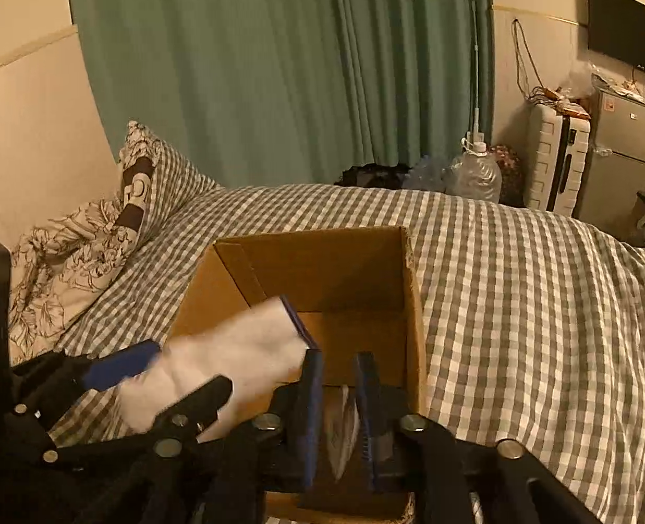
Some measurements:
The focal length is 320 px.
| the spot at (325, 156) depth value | 177 cm |
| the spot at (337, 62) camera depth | 169 cm |
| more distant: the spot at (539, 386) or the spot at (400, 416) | the spot at (539, 386) |
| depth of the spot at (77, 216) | 47 cm |
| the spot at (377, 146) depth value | 206 cm |
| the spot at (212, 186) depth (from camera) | 75 cm |
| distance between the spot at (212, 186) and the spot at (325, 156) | 114 cm |
